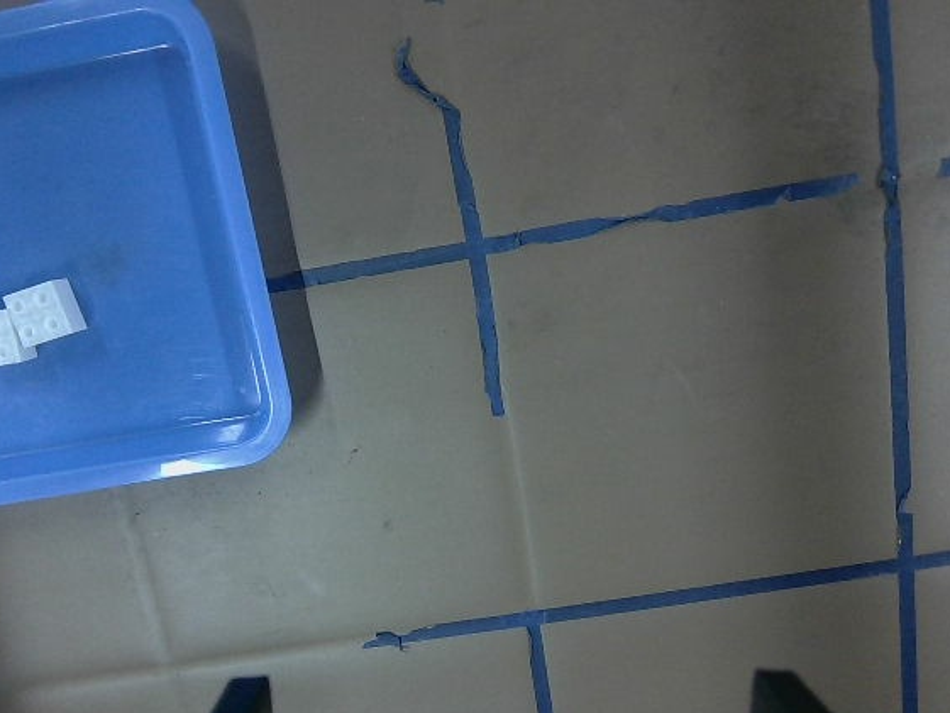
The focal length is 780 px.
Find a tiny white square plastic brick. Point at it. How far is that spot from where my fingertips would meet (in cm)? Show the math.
Where the fingertips would meet: pixel (508, 695), depth ≈ 16.0 cm
Tiny white square plastic brick: pixel (44, 312), depth ≈ 45.5 cm
Forward = object depth - fingertip depth = 45.5 - 16.0 = 29.5 cm
Right of the fingertips ≈ -25.0 cm
Down from the fingertips ≈ -11.2 cm
Total distance = √(forward² + right² + down²) = √(29.5² + (-25.0)² + (-11.2)²) = 40.3 cm
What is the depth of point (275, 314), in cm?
46.9
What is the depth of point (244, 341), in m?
0.474
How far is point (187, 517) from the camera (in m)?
0.501
